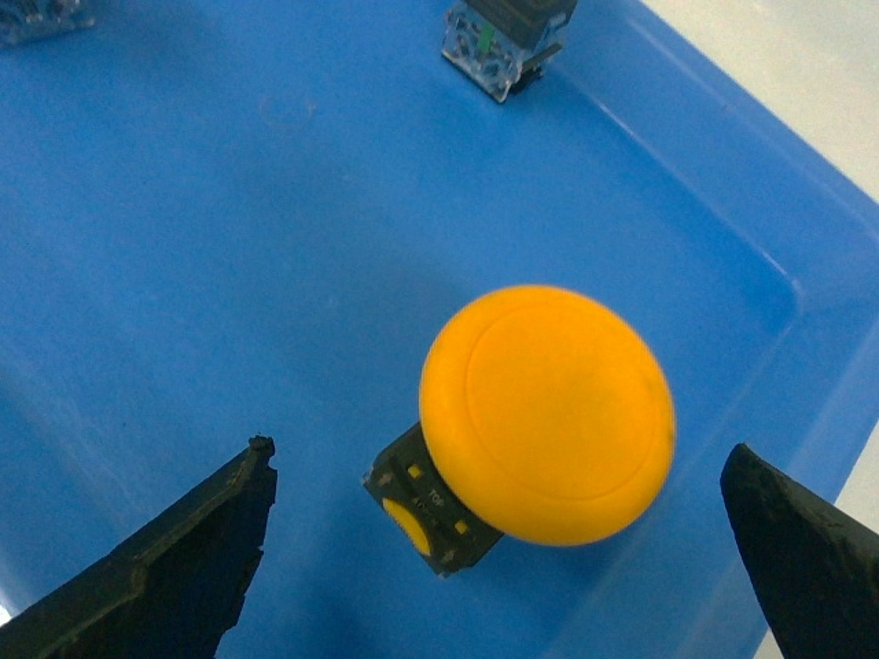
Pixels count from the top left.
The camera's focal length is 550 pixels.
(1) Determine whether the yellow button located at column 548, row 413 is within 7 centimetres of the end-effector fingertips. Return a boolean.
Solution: true
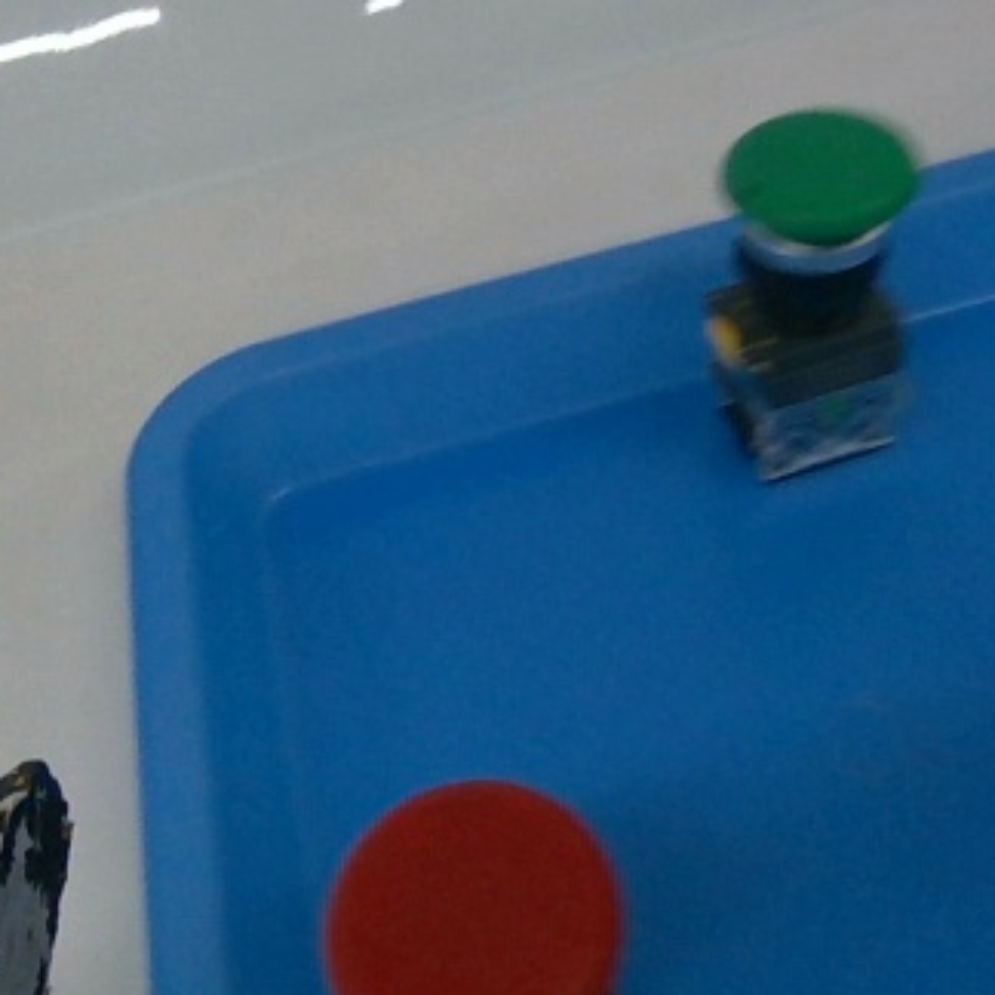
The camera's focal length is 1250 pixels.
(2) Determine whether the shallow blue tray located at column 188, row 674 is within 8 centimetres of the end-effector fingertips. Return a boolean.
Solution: false
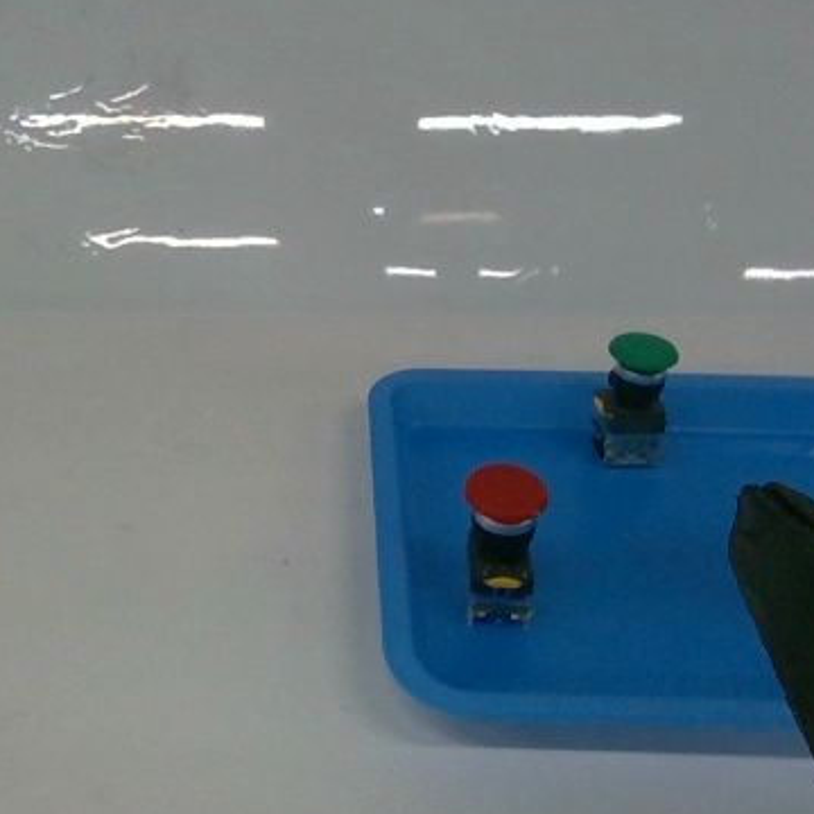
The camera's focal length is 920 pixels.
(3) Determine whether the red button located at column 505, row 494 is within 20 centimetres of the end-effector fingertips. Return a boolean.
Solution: false
